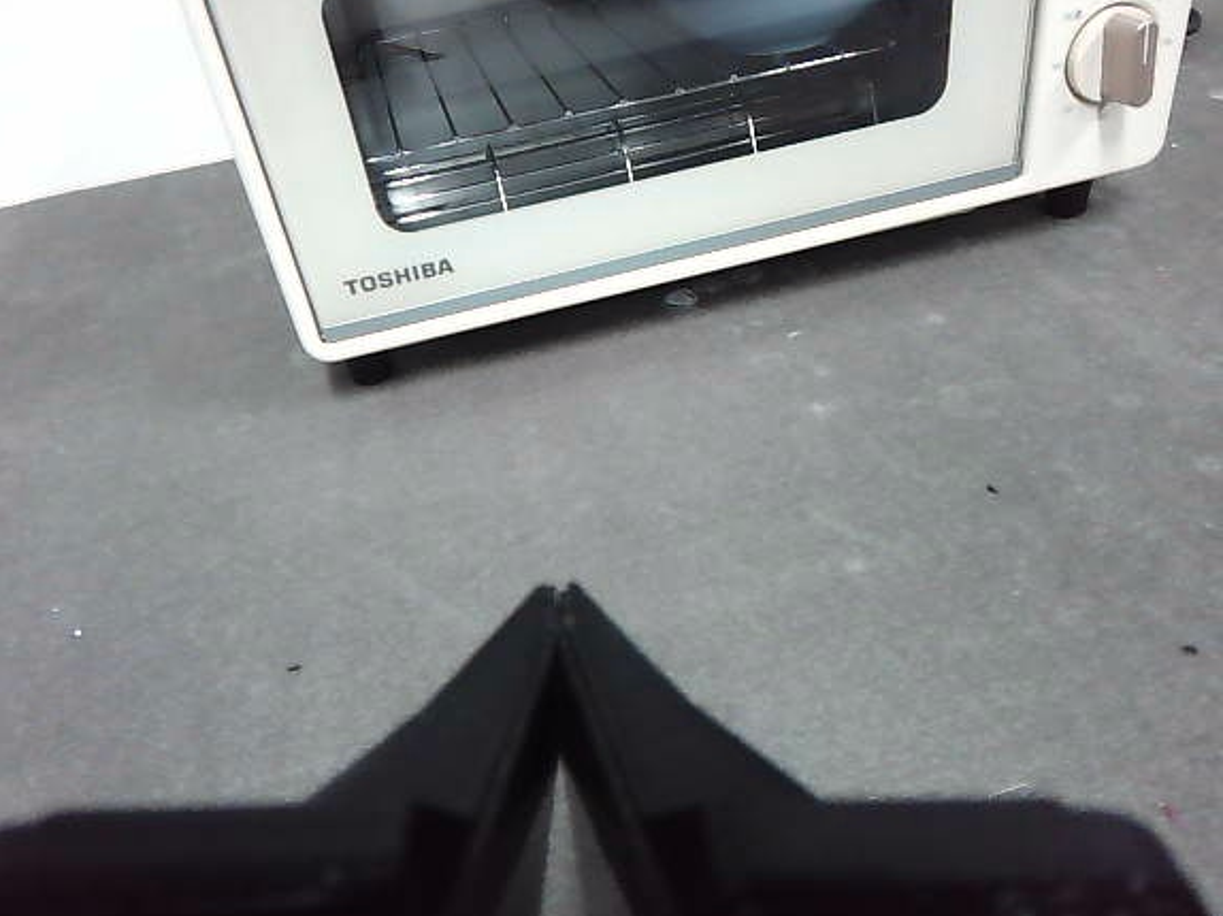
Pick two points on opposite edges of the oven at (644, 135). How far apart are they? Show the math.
Physical span ≈ 36.4 cm
Edge pixels: (233, 135), (1164, 135)
Span in the image = 1164 - 233 = 931 px
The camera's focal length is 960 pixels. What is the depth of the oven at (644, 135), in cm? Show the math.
Distance = focal length · physical span / span in the image = 960 · 36.4 / 931 = 37.5 cm
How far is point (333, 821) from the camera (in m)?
0.057
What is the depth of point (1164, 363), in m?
0.336
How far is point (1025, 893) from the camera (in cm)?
5.1
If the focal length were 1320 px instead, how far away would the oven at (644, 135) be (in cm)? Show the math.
Distance = focal length · physical span / span in the image = 1320 · 36.4 / 931 = 51.6 cm
